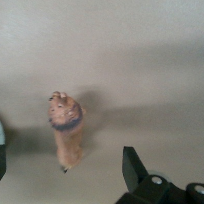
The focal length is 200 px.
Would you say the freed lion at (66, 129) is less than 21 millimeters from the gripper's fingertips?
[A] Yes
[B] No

[B] No

